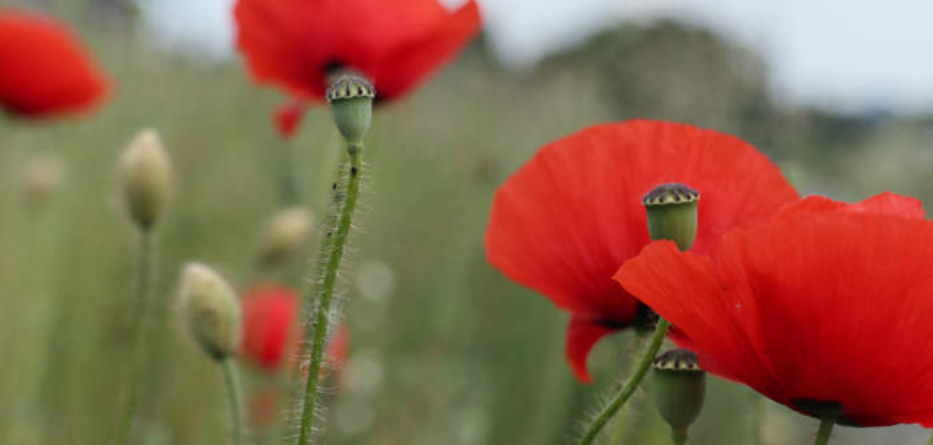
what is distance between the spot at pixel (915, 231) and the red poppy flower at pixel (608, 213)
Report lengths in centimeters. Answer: 6.5cm
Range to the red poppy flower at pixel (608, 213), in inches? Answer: 11.1in
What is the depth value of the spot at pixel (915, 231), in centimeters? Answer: 24.2cm
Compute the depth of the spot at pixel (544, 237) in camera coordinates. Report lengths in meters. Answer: 0.288m
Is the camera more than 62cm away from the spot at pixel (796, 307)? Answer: no
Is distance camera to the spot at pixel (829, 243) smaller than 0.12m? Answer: no
